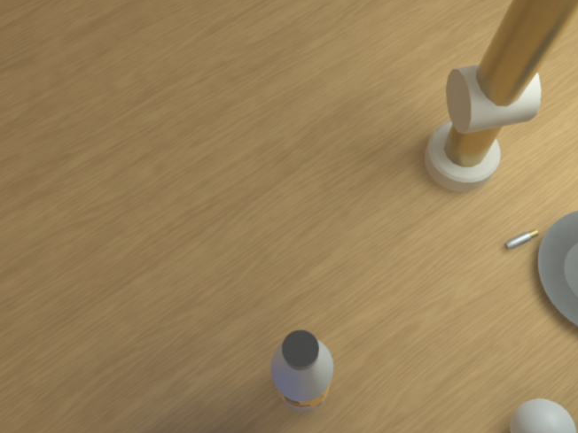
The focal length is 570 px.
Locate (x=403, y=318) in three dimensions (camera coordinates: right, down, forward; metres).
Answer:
(0.141, 0.125, 0.695)

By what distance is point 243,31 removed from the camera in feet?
2.890

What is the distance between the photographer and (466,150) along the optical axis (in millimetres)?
701

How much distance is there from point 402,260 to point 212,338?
0.257 metres

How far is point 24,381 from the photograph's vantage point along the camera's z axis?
26.83 inches

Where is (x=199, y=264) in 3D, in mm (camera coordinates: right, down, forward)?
(-113, 61, 733)

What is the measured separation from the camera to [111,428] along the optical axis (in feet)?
2.153

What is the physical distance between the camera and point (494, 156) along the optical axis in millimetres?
742

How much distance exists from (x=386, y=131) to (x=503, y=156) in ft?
0.542

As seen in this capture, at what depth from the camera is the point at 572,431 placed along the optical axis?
1.905 feet

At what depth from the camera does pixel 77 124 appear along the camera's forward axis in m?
0.823

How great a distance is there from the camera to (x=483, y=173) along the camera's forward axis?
28.81 inches

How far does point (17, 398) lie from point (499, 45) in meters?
0.651

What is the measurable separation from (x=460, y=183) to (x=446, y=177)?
0.020 metres

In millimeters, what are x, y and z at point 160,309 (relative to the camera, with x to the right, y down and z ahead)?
(-158, 115, 710)

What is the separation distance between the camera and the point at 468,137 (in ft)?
2.226
